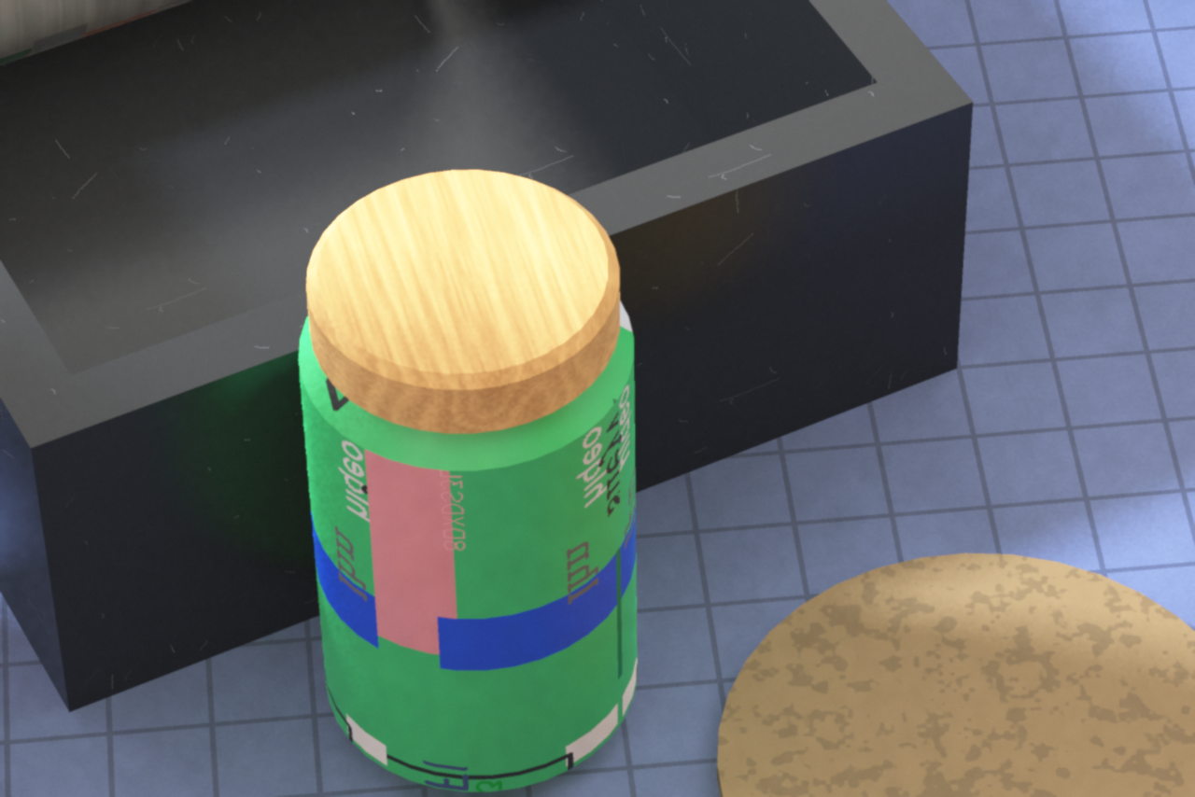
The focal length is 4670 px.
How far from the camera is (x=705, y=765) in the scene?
89.8 cm

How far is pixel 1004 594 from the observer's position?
3.027 feet

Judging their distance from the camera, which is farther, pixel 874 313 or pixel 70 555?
pixel 874 313

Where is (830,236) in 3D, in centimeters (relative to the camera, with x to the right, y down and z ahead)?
(4.6, -3.2, 92.4)

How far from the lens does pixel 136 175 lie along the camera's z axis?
1011 millimetres

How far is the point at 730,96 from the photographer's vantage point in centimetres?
99.7

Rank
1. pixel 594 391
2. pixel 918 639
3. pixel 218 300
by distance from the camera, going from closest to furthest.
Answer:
1. pixel 594 391
2. pixel 918 639
3. pixel 218 300

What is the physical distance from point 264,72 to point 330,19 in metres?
0.022

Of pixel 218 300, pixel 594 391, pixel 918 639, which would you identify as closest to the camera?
pixel 594 391

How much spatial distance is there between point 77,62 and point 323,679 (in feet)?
0.619

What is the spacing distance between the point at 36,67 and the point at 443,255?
9.10 inches

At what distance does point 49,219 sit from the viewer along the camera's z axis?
1002mm

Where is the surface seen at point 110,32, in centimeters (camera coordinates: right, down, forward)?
(-10.9, -8.2, 104.4)

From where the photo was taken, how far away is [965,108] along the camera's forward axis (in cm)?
91.8

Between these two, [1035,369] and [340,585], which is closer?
[340,585]

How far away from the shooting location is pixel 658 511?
0.945m

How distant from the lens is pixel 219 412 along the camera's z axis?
874 millimetres

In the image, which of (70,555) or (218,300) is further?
(218,300)

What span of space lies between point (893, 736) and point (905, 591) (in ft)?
0.123

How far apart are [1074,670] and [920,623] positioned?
3.2 cm

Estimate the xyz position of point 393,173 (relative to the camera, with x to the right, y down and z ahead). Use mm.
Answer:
(-44, -49, 1011)

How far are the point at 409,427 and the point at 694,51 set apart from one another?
0.681 ft

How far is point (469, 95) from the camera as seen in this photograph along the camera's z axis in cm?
102.8
